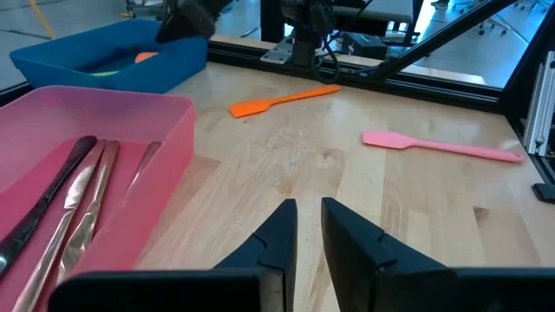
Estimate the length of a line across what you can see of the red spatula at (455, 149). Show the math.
Actual size ≈ 20.8 cm
Endpoints: (362, 136), (523, 159)
Size in pixels = √((523 − 362)² + (159 − 136)²) = 163 px
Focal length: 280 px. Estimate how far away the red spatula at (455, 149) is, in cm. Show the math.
Depth = focal length × actual size ÷ size in pixels = 280 × 20.8 ÷ 163 = 35.7 cm
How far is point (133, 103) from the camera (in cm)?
32.9
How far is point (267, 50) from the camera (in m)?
0.602
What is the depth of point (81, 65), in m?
0.497
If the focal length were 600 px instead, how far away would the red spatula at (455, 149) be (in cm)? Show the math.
Depth = focal length × actual size ÷ size in pixels = 600 × 20.8 ÷ 163 = 76.6 cm
